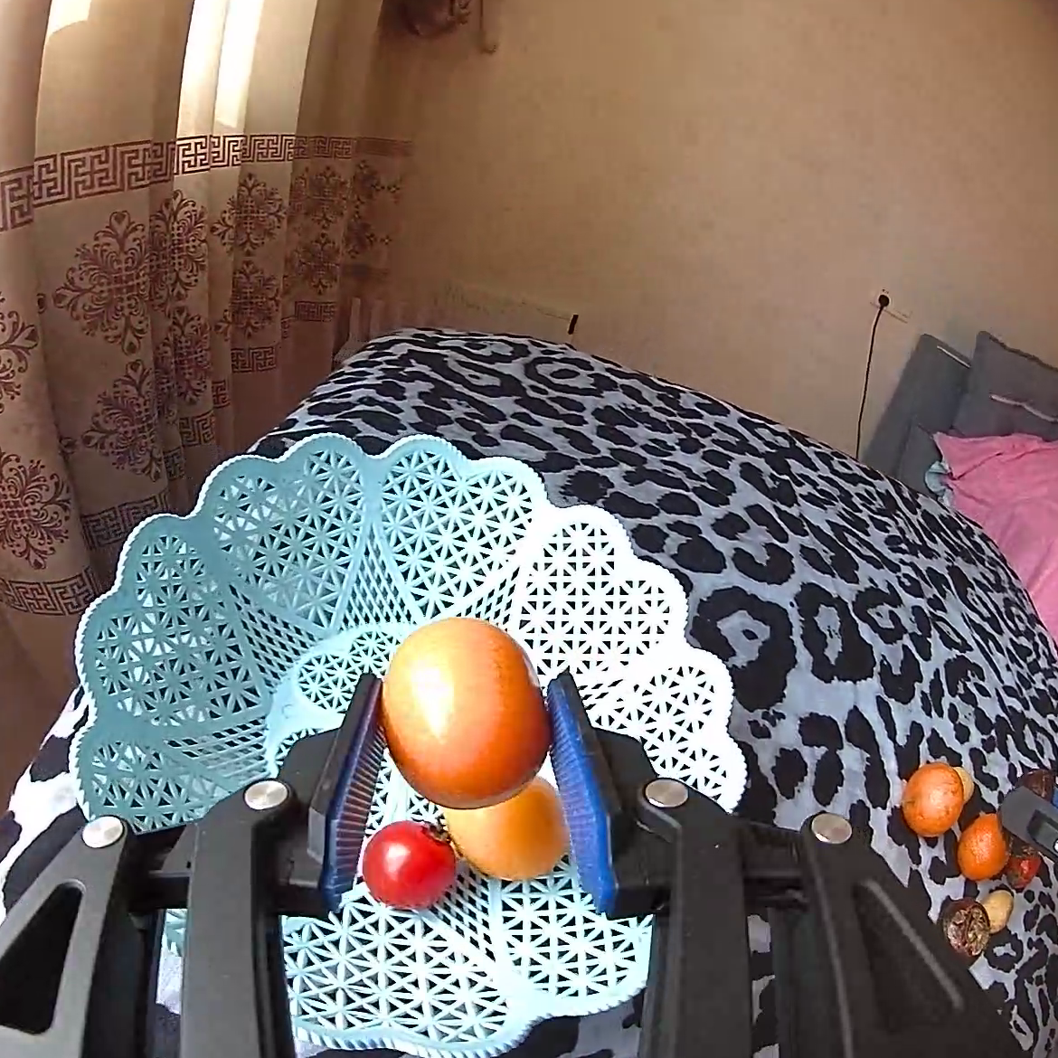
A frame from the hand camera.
**Question:** If an editor dragged the two together until they overlapped, respecting occlusion by depth, which of the orange fruit at (466,719) or the small red tomato at (410,862) would stay fully visible?
**Answer:** The orange fruit.

**Question:** Moving the small red tomato at (410,862) and the orange fruit at (466,719) only sideways so that one eclipses the other as seen from the camera, which gets eclipsed, the small red tomato at (410,862) or the orange fruit at (466,719)?
**Answer:** The small red tomato.

**Question:** Starting from the middle of the photo, should the arm slide right or left to avoid the pale blue lattice basket at (234,634)?
**Answer:** Right.

**Question:** Which side of the frame, right or left, holds the pale blue lattice basket at (234,634)?
**Answer:** Left.

